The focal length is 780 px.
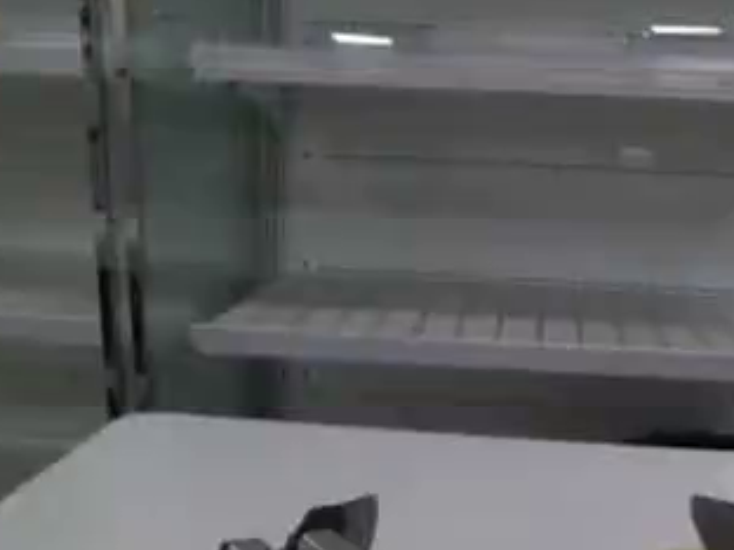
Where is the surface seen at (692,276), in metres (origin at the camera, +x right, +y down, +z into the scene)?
(0.576, 0.000, 1.304)

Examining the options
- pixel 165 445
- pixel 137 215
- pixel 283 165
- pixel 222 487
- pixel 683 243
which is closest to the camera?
pixel 222 487

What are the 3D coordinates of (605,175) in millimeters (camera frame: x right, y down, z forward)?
(414, -174, 1308)

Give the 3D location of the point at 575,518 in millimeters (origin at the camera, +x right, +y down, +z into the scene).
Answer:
(124, 145, 442)

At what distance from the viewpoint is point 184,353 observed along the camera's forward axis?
1.13 m

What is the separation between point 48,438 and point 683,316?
121.0 cm

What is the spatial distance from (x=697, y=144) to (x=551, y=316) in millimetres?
414

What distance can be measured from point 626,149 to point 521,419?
513 millimetres

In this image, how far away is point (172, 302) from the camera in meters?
1.09

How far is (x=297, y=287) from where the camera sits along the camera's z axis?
1.34 meters

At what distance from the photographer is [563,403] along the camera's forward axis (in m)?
1.36

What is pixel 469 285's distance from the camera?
1.34 m

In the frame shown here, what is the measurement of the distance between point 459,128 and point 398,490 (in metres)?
0.95

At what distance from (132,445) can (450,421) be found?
0.91m

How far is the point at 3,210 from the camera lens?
1550mm

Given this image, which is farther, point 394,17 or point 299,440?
point 394,17

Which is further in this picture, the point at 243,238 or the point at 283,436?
the point at 243,238

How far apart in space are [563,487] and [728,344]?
2.129ft

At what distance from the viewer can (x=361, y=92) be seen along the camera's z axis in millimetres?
1375

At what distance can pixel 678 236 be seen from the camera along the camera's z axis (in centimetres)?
129.9

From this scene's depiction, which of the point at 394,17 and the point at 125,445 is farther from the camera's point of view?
the point at 394,17

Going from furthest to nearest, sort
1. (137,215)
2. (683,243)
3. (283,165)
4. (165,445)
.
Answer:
(283,165) → (683,243) → (137,215) → (165,445)

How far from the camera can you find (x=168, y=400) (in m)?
1.08
